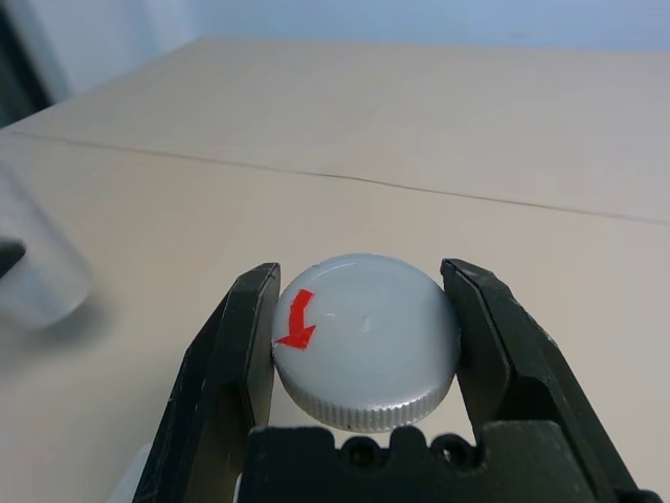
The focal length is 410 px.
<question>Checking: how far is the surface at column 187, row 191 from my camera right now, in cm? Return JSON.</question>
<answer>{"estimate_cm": 51.1}</answer>
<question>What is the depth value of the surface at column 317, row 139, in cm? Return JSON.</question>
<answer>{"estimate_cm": 60.1}</answer>
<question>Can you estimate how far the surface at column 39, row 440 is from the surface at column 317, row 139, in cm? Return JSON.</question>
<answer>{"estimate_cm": 47.3}</answer>
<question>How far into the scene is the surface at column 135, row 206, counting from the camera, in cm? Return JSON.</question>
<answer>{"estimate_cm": 49.1}</answer>
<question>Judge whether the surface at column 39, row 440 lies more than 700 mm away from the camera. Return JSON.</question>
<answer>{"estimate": false}</answer>
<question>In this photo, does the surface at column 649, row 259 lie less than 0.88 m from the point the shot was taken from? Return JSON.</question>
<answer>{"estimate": true}</answer>
